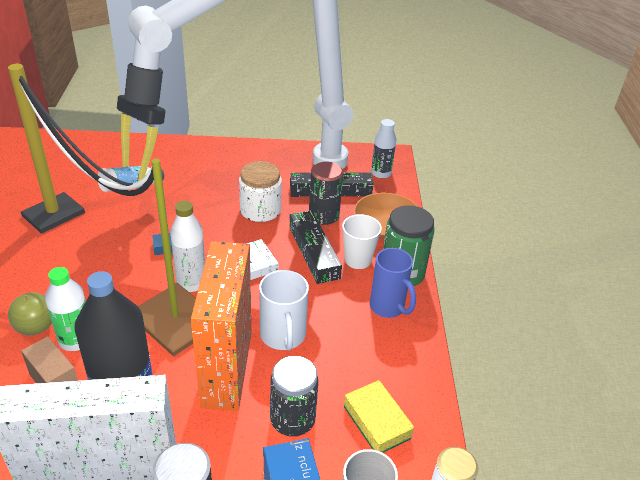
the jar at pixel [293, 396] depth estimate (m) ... 1.00
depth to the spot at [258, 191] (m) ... 1.39
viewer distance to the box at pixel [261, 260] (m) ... 1.33
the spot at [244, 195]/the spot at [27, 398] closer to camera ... spot at [27, 398]
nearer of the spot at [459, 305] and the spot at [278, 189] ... spot at [278, 189]
